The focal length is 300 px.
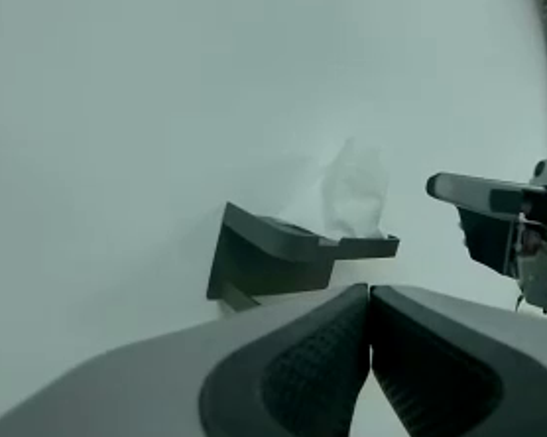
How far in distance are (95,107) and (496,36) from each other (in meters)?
1.012

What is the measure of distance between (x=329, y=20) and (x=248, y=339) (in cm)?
33.7

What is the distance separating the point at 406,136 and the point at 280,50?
270 mm

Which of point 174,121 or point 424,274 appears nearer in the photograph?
point 174,121

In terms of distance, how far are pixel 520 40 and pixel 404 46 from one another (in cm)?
100.8

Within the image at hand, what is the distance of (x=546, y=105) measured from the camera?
1.406 metres

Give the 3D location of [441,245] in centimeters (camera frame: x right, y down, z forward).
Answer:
(37.4, 7.6, 61.3)

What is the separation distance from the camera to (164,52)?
217mm

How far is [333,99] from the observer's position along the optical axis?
12.85 inches

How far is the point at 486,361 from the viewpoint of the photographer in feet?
0.192

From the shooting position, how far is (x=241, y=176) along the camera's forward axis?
290 millimetres

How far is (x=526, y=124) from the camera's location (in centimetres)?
103.5

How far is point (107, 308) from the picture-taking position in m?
0.253

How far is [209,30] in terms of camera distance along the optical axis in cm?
22.8

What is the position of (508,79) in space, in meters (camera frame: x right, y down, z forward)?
(0.818, -0.467, 0.747)

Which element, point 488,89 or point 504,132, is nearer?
point 488,89

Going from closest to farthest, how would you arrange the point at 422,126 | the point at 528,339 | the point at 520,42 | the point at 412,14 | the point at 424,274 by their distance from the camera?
the point at 528,339 < the point at 412,14 < the point at 422,126 < the point at 424,274 < the point at 520,42

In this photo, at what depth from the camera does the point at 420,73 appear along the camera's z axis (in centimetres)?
41.6

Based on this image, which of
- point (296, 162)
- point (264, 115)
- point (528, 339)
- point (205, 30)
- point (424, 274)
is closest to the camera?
point (528, 339)

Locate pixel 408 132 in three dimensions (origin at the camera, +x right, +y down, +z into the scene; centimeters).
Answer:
(21.7, -13.6, 43.5)

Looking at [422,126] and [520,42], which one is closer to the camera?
[422,126]

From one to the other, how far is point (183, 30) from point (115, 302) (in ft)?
0.753

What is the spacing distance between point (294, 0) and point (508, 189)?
0.279 meters
